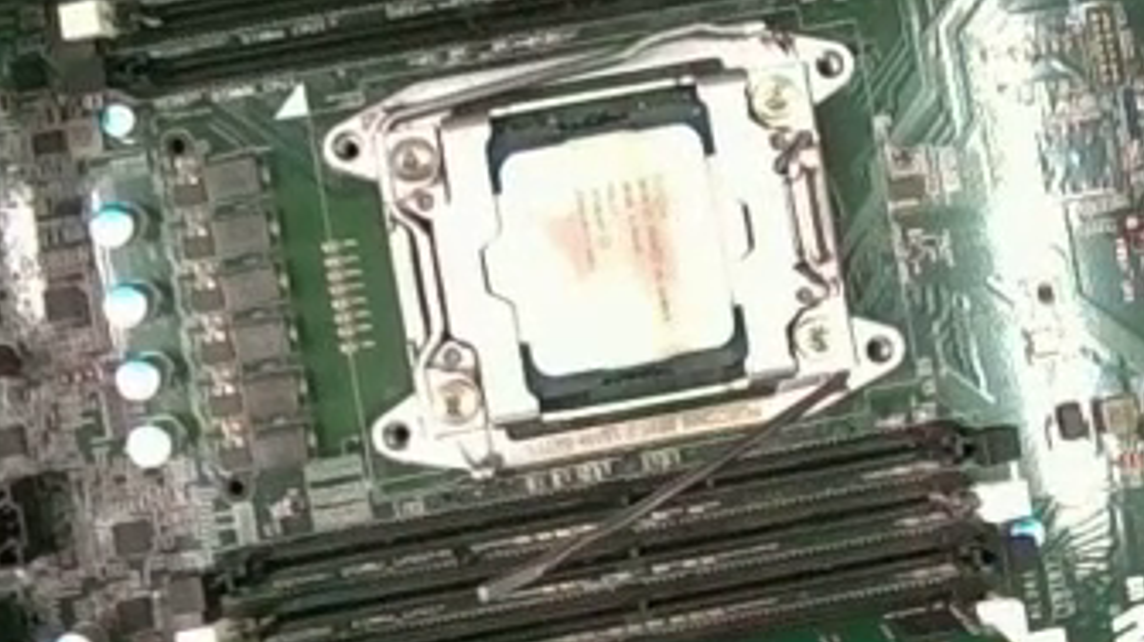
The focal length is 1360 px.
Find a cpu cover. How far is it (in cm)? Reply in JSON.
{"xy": [421, 271], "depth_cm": 25.8}
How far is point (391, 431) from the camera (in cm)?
26.0
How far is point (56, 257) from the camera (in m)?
0.259
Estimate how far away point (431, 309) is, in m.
0.257
